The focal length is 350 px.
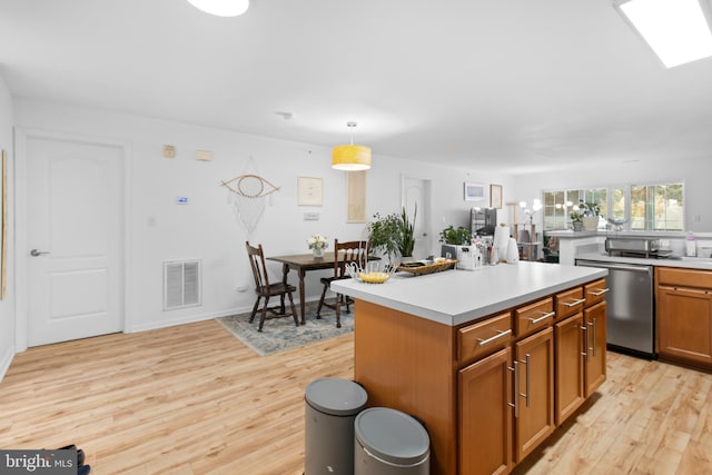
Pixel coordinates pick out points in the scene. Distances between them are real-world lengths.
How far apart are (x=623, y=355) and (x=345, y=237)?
367 centimetres

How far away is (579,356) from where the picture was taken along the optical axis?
2.07 meters

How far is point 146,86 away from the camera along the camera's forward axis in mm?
2938

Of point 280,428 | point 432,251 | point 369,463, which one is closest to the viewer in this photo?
point 369,463

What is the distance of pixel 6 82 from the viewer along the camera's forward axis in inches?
112

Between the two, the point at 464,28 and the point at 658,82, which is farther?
the point at 658,82

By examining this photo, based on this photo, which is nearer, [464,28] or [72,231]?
[464,28]

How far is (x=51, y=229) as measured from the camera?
11.2ft

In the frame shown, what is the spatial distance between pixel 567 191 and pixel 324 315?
22.7 ft

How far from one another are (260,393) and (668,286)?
3316 millimetres

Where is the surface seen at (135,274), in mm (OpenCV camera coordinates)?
(-2380, 396, 3779)

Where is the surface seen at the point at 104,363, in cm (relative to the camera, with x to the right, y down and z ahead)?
(-214, 107, 298)

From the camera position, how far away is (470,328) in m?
1.35

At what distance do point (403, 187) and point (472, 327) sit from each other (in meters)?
5.24

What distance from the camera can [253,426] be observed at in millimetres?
2068

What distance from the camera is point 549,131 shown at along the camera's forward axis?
4.49 meters

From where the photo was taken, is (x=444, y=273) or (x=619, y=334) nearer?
(x=444, y=273)

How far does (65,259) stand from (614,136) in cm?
671

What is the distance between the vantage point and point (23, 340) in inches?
127

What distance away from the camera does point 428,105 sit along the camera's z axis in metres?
3.44

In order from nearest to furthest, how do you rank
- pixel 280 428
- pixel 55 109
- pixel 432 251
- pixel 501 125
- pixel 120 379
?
pixel 280 428, pixel 120 379, pixel 55 109, pixel 501 125, pixel 432 251

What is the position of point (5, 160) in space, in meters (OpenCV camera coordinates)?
(-2.77, -0.61, 2.77)

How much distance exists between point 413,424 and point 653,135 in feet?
17.9
